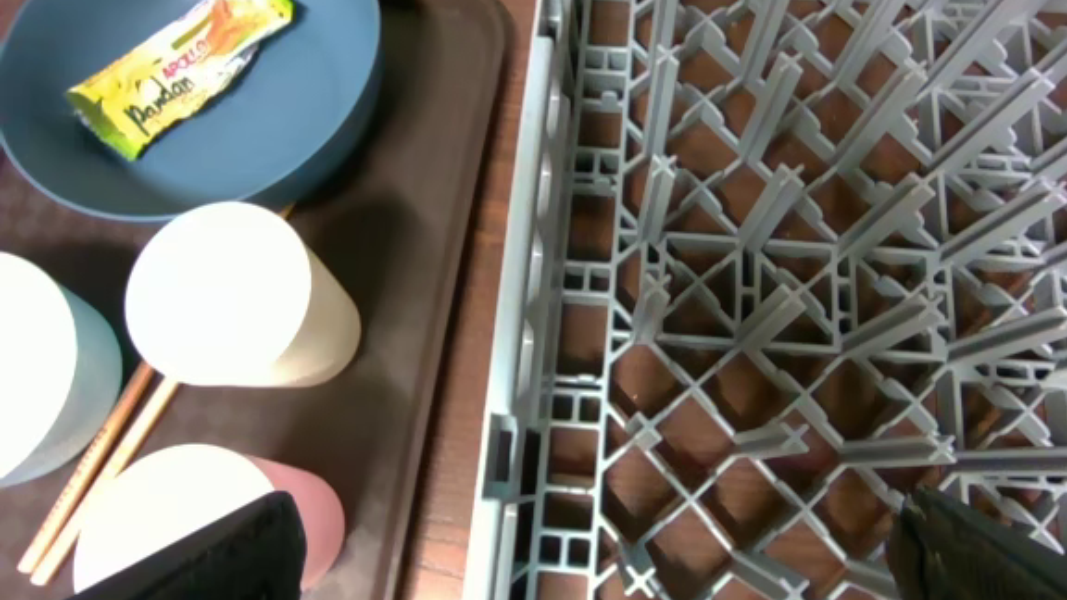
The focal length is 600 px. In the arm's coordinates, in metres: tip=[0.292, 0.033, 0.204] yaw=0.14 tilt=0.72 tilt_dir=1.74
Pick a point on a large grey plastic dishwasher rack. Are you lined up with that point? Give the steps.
Large grey plastic dishwasher rack: at (969, 173)
Spot straight below the gripper: (597, 514)
Gap right in the image ≈ 0.203 m
Gap up in the image ≈ 0.178 m
Image right, in the arm's axes = (cos(yaw), sin(yaw)) = (cos(0.14), sin(0.14)) = (0.990, 0.140)
Image up, in the arm's axes = (-sin(yaw), cos(yaw)) = (-0.140, 0.990)
Move = gap right * image right + gap up * image up = 0.203 * (0.990, 0.140) + 0.178 * (-0.140, 0.990) = (0.176, 0.205) m
New position = tip + move = (0.292, 0.033) + (0.176, 0.205) = (0.468, 0.238) m
Distance to move = sqrt(0.176^2 + 0.205^2) = 0.270 m
Lined up (within 0.02 m)? 0.270 >= 0.02, so no
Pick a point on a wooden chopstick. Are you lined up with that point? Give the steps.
Wooden chopstick: at (134, 391)
Spot straight below the gripper: (597, 514)
Gap right in the image ≈ -0.237 m
Gap up in the image ≈ 0.058 m
Image right, in the arm's axes = (cos(yaw), sin(yaw)) = (cos(0.14), sin(0.14)) = (0.990, 0.140)
Image up, in the arm's axes = (-sin(yaw), cos(yaw)) = (-0.140, 0.990)
Move = gap right * image right + gap up * image up = -0.237 * (0.990, 0.140) + 0.058 * (-0.140, 0.990) = (-0.243, 0.024) m
New position = tip + move = (0.292, 0.033) + (-0.243, 0.024) = (0.049, 0.057) m
Distance to move = sqrt((-0.243)^2 + 0.024^2) = 0.244 m
Lined up (within 0.02 m)? 0.244 >= 0.02, so no
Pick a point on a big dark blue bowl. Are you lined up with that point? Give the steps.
Big dark blue bowl: at (269, 137)
Spot straight below the gripper: (597, 514)
Gap right in the image ≈ -0.189 m
Gap up in the image ≈ 0.205 m
Image right, in the arm's axes = (cos(yaw), sin(yaw)) = (cos(0.14), sin(0.14)) = (0.990, 0.140)
Image up, in the arm's axes = (-sin(yaw), cos(yaw)) = (-0.140, 0.990)
Move = gap right * image right + gap up * image up = -0.189 * (0.990, 0.140) + 0.205 * (-0.140, 0.990) = (-0.216, 0.176) m
New position = tip + move = (0.292, 0.033) + (-0.216, 0.176) = (0.076, 0.209) m
Distance to move = sqrt((-0.216)^2 + 0.176^2) = 0.279 m
Lined up (within 0.02 m)? 0.279 >= 0.02, so no
